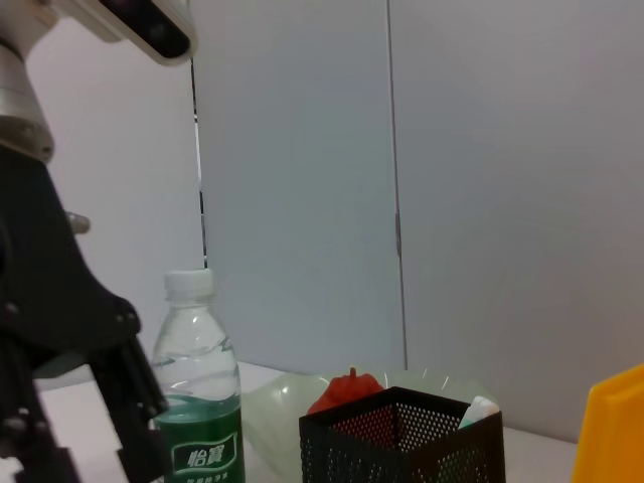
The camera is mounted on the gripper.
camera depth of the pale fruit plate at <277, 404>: 0.56 m
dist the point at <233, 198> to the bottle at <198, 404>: 0.55 m
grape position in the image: not in the image
